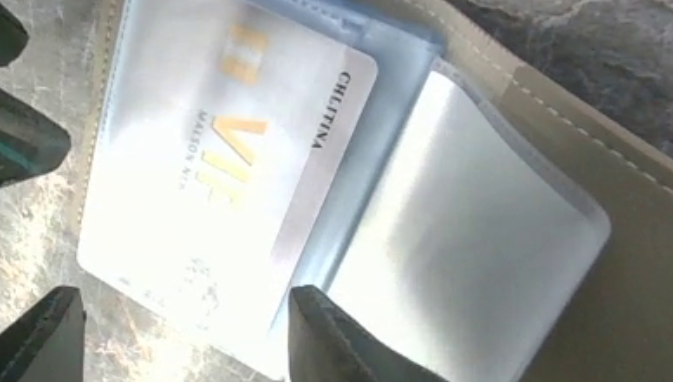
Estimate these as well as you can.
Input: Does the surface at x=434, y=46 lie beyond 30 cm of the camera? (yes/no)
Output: no
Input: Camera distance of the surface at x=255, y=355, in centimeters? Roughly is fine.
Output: 19 cm
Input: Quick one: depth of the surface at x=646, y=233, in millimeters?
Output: 152 mm
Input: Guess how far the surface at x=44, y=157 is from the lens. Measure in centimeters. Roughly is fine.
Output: 16 cm
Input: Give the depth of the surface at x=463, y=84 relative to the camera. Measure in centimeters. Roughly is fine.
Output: 15 cm
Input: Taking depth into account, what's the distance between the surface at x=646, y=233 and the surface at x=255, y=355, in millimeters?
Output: 92 mm
